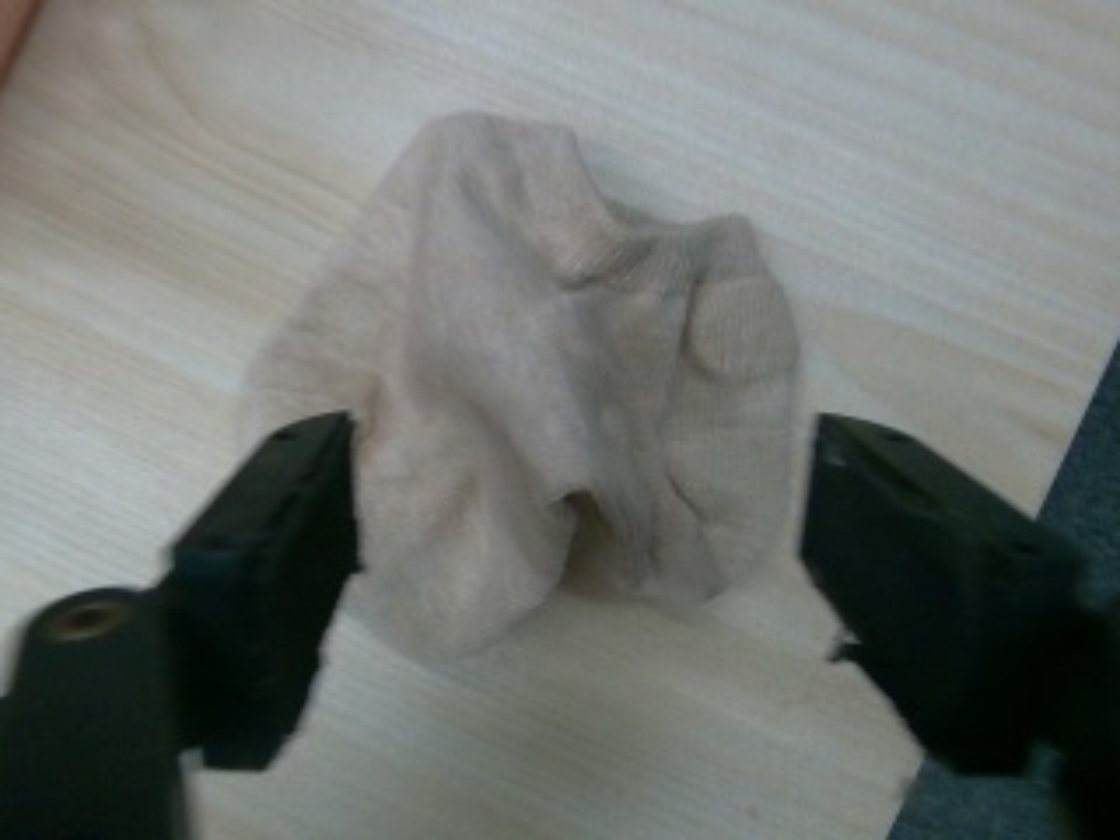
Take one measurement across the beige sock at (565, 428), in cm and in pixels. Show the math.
Actual size: about 10.7 cm
Edges: (331, 259), (750, 563)
Apparent size = sqrt((750 - 331)^2 + (563 - 259)^2) = 518 px
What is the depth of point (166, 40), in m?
0.16
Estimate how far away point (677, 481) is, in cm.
15.7
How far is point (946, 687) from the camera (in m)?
0.07
